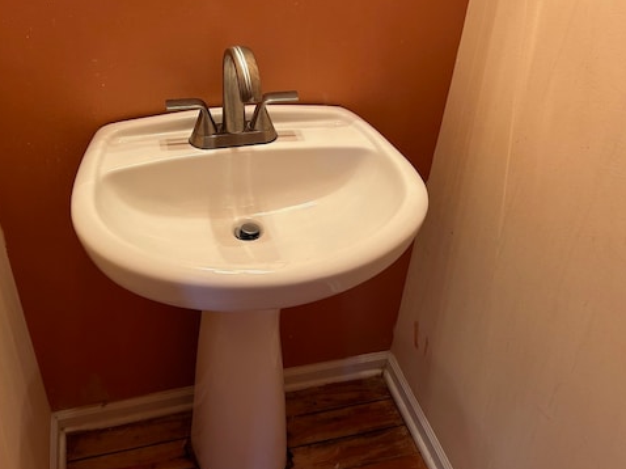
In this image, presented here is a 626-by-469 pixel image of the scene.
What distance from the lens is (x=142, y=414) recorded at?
1.55 meters

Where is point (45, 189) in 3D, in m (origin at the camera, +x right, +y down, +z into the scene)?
(-0.50, -0.08, 1.13)

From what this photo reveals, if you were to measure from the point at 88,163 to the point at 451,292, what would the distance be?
782 millimetres

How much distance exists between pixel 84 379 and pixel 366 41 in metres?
0.98

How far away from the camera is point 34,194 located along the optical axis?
1.13 m

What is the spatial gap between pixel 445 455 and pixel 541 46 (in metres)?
0.92

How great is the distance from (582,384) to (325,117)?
62cm

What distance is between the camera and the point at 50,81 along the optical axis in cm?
102

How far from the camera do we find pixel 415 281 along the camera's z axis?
1.51 meters

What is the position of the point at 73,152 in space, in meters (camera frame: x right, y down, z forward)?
(-0.44, -0.15, 1.11)

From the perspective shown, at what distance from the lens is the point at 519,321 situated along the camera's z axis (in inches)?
43.8

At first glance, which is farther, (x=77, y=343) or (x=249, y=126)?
(x=77, y=343)

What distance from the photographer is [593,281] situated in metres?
0.92

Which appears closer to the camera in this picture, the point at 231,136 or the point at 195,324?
the point at 231,136

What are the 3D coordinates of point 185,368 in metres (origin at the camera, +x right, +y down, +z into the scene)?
(-0.31, 0.33, 1.52)

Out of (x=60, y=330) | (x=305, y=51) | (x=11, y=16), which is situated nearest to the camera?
(x=11, y=16)

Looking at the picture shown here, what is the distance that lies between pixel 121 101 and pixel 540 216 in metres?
0.74

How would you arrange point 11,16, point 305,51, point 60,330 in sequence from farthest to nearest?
point 60,330 > point 305,51 > point 11,16

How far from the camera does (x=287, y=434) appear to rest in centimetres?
157

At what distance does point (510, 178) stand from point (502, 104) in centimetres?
13

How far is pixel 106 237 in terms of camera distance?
84 centimetres

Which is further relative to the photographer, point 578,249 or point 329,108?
point 329,108

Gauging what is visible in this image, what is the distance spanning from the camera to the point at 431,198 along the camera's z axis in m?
1.40
